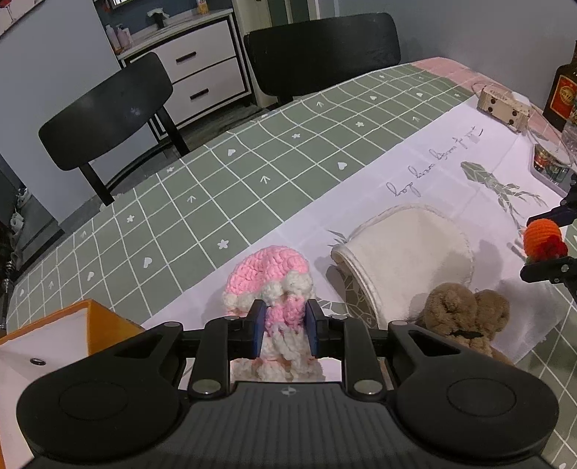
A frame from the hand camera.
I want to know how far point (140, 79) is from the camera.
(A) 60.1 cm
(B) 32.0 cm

(A)

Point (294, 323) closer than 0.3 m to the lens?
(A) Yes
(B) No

(A)

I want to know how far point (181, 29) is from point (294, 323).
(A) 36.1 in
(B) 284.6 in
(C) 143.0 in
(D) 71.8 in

(D)

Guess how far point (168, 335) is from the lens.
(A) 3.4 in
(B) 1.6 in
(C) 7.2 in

(A)

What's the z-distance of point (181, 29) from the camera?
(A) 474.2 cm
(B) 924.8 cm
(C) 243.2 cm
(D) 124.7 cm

(D)

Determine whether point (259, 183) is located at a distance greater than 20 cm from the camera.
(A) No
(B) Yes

(B)

